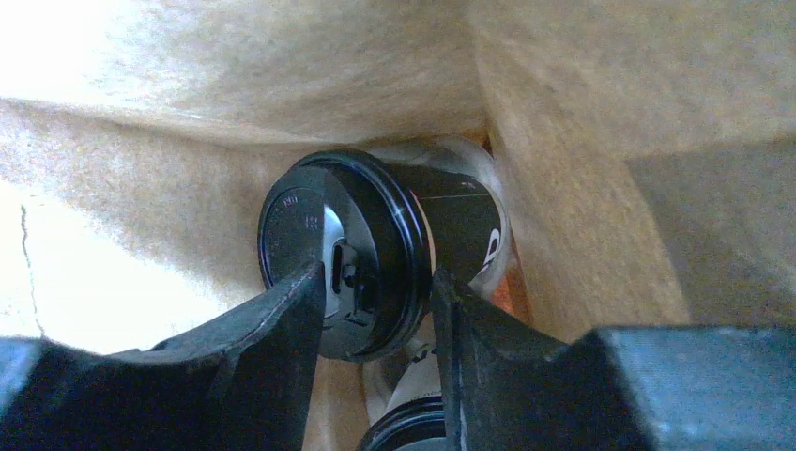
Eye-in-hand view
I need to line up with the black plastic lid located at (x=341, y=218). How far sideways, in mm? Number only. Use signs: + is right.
-13
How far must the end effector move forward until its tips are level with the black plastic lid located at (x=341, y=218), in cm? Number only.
1.4
